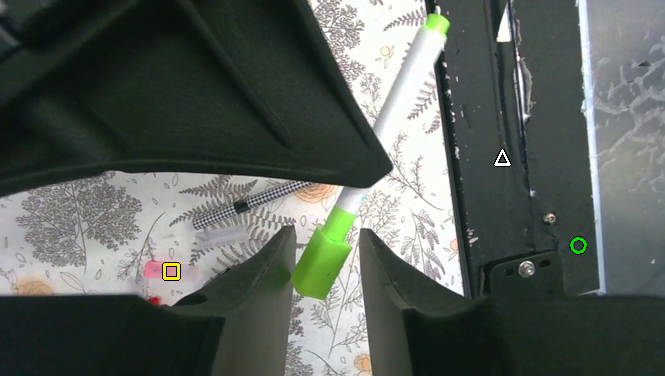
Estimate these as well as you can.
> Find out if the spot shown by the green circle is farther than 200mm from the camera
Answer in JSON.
{"answer": true}
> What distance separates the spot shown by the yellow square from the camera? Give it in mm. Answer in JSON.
{"answer_mm": 272}
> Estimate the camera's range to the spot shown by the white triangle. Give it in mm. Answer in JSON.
{"answer_mm": 289}
